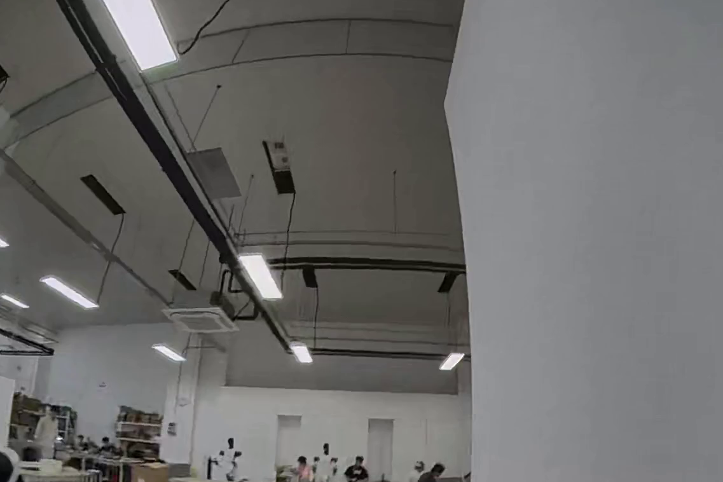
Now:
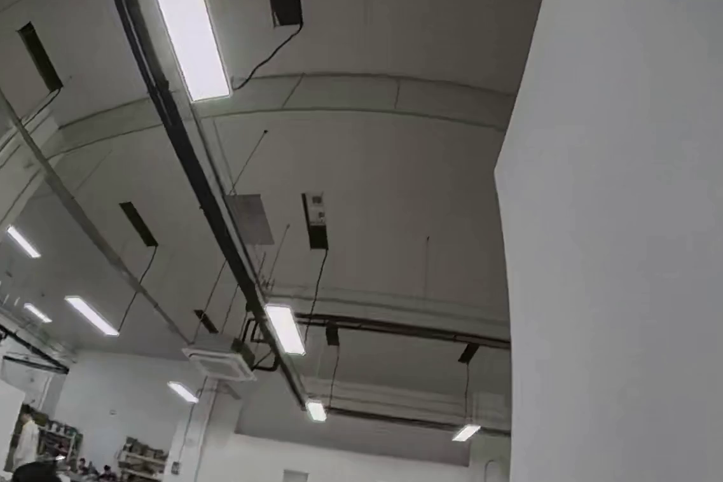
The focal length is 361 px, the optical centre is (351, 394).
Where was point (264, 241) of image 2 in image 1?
[231, 194]
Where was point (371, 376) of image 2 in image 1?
[353, 314]
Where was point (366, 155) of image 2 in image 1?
[323, 97]
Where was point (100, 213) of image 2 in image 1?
[63, 192]
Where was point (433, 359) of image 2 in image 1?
[413, 290]
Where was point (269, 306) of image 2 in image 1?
[243, 255]
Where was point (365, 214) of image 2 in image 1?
[329, 154]
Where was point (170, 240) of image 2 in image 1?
[136, 205]
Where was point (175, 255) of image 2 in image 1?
[143, 219]
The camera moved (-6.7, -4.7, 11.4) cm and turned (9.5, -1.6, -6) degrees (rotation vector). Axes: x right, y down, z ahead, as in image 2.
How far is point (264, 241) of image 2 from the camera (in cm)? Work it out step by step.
In image 1: (231, 194)
Lens distortion: too large to triangulate
Depth ~ 562.1 cm
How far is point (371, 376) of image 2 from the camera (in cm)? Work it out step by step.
In image 1: (353, 314)
Lens distortion: small
Corrected for the turn = (353, 314) rotated by (-9.5, 1.6, 6) degrees = (368, 376)
Disparity in x = 368 - 371 = -3 px, too small to triangulate
Depth ~ 991.4 cm
